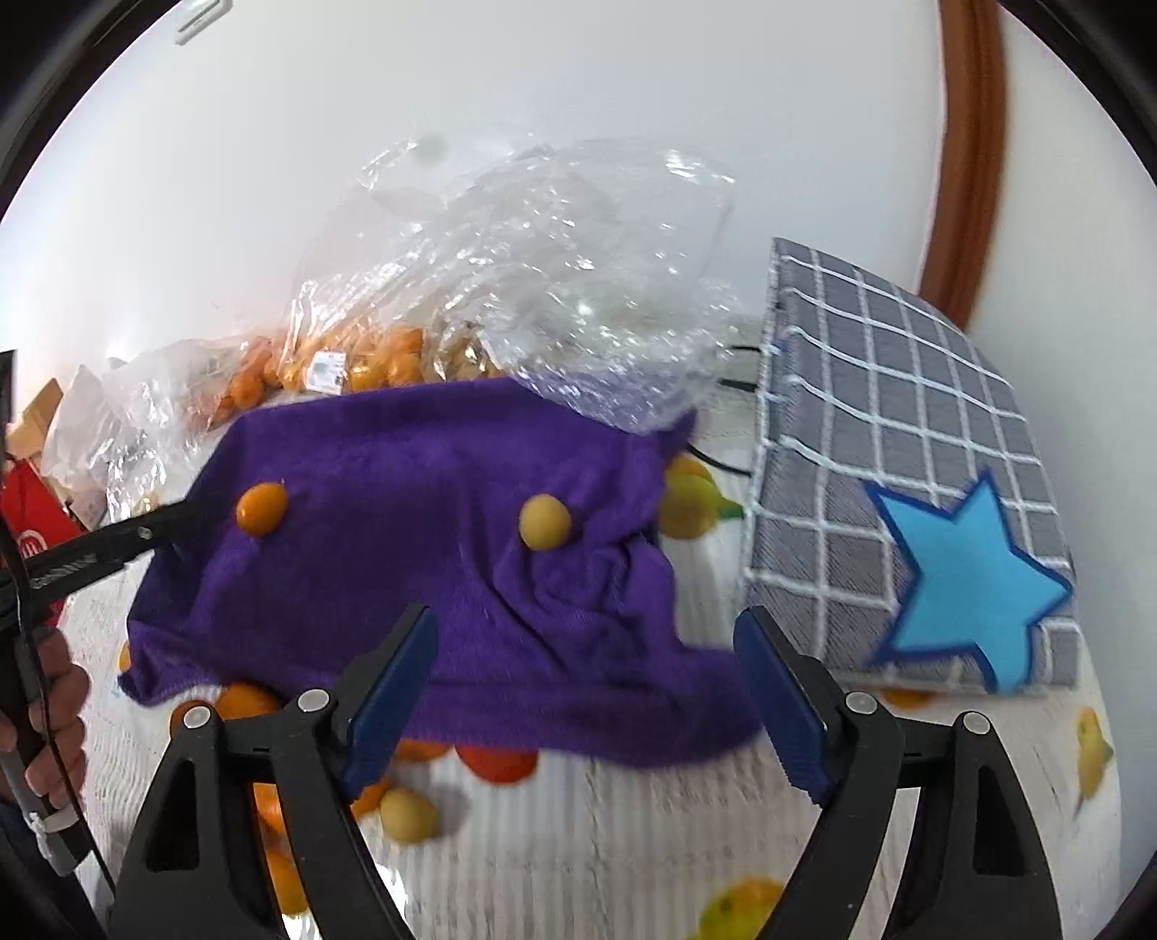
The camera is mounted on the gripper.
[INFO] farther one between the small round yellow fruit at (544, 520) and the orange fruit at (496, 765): the small round yellow fruit
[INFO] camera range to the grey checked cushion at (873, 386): 9.9 in
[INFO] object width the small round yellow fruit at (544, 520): 1.1 in
